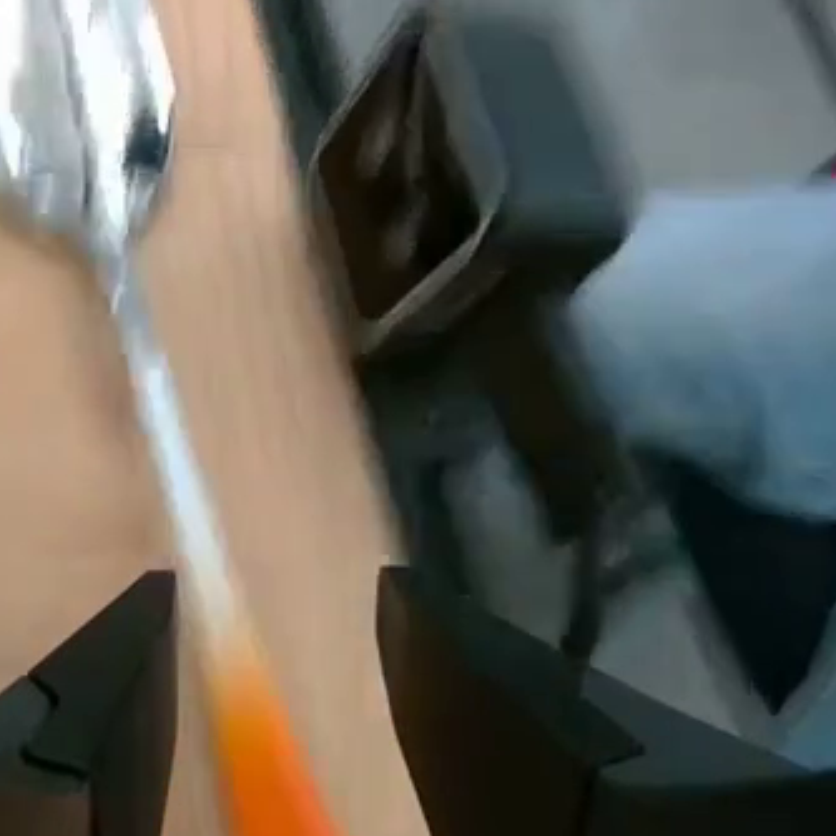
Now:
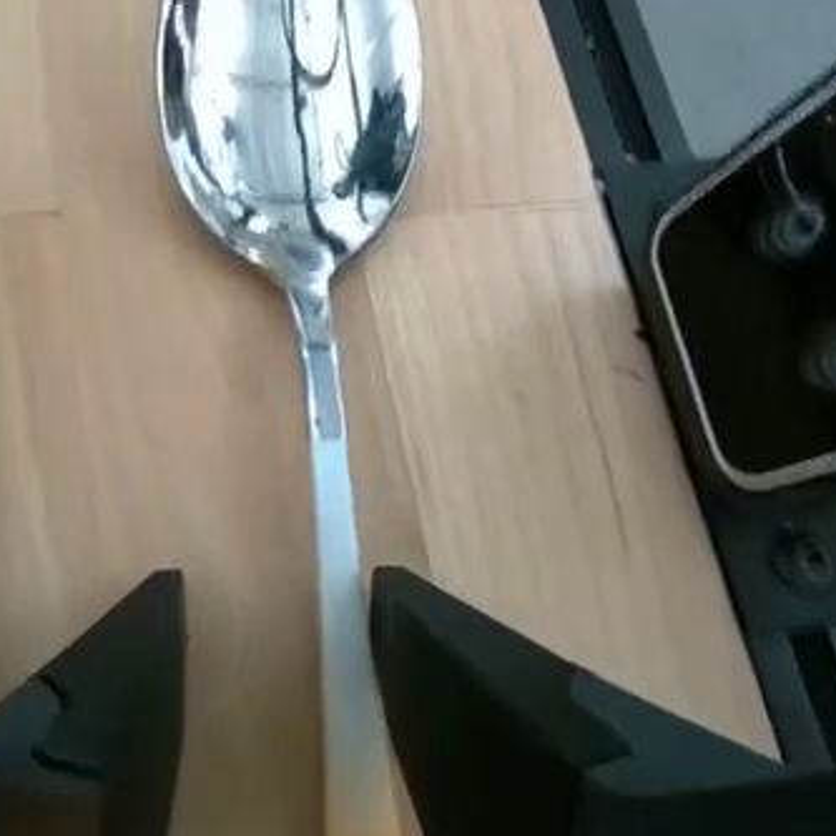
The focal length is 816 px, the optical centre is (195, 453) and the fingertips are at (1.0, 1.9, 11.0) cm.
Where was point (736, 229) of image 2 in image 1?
[348, 159]
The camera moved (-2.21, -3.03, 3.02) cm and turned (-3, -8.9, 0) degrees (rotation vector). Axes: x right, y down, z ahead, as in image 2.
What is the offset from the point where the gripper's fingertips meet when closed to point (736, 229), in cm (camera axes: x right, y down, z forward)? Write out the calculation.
Same point in image 1: (348, 159)
Lens distortion: small
Without the rotation = (348, 159) rotated by (3, 8.9, 0) degrees = (489, 96)
Parallax in x = 489 − 736 = -247 px
Pixels from centre = 489 − 195 = 294 px
Depth = (focal length × move right − pixels from centre × move ahead) / parallax = (816 × (-2.21) − 294 × 3.02) / (-247) = (-1803.36 − 887.88) / (-247) = -2691.24 / (-247) = 10.9 cm
Right of the camera = (x − centre x) × depth / focal length = (736 − 195) × 10.9 / 816 = 7.2 cm
Down from the camera = (y − centre y) × depth / focal length = (229 − 453) × 10.9 / 816 = -3.0 cm
From the fingertips = (right, down, depth) − fingertips = (7.2, -3.0, 10.9) − (1.0, 1.9, 11.0) = (6.2, -4.9, -0.1) cm
If I closed now, would that point be between the fingertips? no
